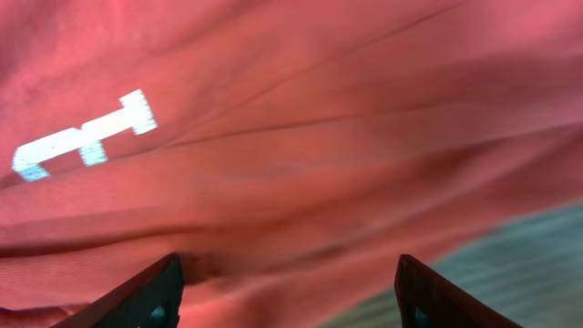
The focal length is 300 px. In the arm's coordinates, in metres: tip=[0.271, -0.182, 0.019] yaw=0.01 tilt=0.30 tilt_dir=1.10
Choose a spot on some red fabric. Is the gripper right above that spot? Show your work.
Red fabric: at (369, 119)
Going straight down, the gripper lands at: (279, 231)
Offset right in the image: about 0.036 m
Offset up in the image: about 0.047 m
Image right, in the arm's axes = (cos(yaw), sin(yaw)) = (cos(0.01), sin(0.01)) = (1.000, 0.010)
Image up, in the arm's axes = (-sin(yaw), cos(yaw)) = (-0.010, 1.000)
Move = offset right * image right + offset up * image up = 0.036 * (1.000, 0.010) + 0.047 * (-0.010, 1.000) = (0.036, 0.047) m
Target = tip + move = (0.271, -0.182) + (0.036, 0.047) = (0.307, -0.135) m
Distance to move = sqrt(0.036^2 + 0.047^2) = 0.059 m
Lined up (within 0.02 m)? 0.059 >= 0.02, so no
